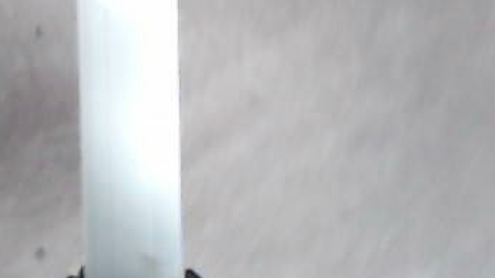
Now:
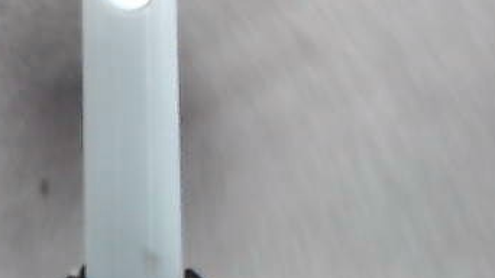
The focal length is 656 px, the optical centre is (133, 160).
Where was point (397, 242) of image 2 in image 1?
[356, 268]
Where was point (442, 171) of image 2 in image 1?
[385, 201]
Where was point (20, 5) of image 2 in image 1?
out of view
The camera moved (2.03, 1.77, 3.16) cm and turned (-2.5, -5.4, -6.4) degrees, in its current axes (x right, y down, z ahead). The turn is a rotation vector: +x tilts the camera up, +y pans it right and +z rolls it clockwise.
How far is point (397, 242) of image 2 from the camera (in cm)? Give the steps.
In image 1: (356, 268)
Lens distortion: small
Without the rotation = (356, 268) rotated by (2.5, 5.4, 6.4) degrees = (413, 271)
Disparity in y = 271 - 242 = 29 px
Pixels from centre = 271 - 160 = 111 px
Depth = (focal length · move down - pixels from centre · move ahead) / disparity = (656 · 1.77 - 111 · 3.16) / 29 = (1161.12 - 350.76) / 29 = 810.36 / 29 = 27.9 cm
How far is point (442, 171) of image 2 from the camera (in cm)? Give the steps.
In image 1: (385, 201)
Lens distortion: small
Without the rotation = (385, 201) rotated by (2.5, 5.4, 6.4) degrees = (453, 206)
Disparity in y = 206 - 171 = 35 px
Pixels from centre = 206 - 160 = 46 px
Depth = (focal length · move down - pixels from centre · move ahead) / disparity = (656 · 1.77 - 46 · 3.16) / 35 = (1161.12 - 145.36) / 35 = 1015.76 / 35 = 29.0 cm
